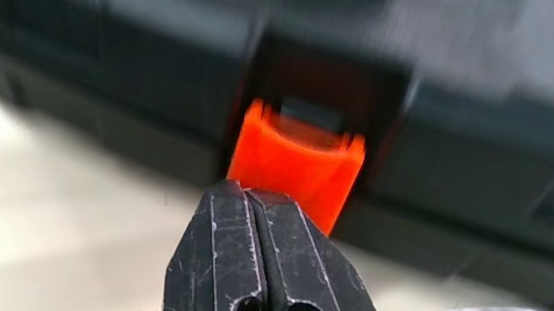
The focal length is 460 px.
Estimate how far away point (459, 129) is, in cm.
9.6
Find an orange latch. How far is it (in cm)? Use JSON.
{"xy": [297, 163], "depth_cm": 10.3}
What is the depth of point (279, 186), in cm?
10.8
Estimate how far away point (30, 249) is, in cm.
12.6
